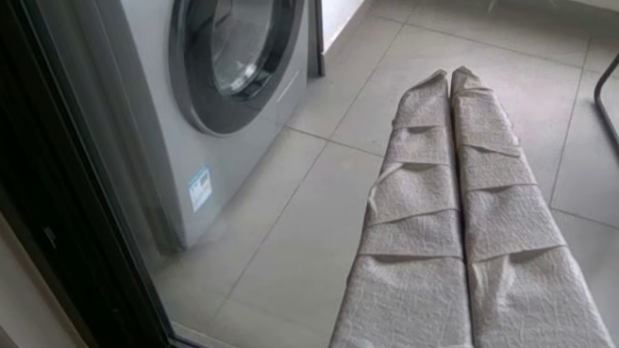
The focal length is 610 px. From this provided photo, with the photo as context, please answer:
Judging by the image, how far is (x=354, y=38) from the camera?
6.106ft

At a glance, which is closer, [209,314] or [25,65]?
[25,65]

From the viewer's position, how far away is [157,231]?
48.98 inches

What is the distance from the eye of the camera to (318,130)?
63.63 inches

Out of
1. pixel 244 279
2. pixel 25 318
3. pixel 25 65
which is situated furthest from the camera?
pixel 244 279

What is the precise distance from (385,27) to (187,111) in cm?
95.4

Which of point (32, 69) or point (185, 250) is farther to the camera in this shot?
point (185, 250)

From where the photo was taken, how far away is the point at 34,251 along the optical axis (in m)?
0.936

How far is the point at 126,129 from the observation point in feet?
3.431

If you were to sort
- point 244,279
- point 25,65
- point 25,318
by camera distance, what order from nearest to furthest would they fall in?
point 25,65 < point 25,318 < point 244,279

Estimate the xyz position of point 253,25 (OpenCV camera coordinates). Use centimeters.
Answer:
(-11.2, -30.1, 125.0)

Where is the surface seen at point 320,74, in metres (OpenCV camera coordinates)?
(0.033, -0.285, 1.750)

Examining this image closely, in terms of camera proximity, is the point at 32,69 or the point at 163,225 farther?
the point at 163,225

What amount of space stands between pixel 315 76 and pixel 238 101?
1.687 ft

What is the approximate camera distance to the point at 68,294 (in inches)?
40.37

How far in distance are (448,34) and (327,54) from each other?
16.24 inches

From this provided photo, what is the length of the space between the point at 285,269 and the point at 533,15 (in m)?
1.189

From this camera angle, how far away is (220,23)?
3.740 feet

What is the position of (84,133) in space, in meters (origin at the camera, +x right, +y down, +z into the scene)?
(-0.278, -0.052, 0.808)

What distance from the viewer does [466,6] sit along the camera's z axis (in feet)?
6.394

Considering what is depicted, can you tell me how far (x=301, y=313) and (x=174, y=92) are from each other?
51.2 cm

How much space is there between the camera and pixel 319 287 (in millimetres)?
1312

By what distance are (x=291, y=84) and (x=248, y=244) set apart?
0.416m
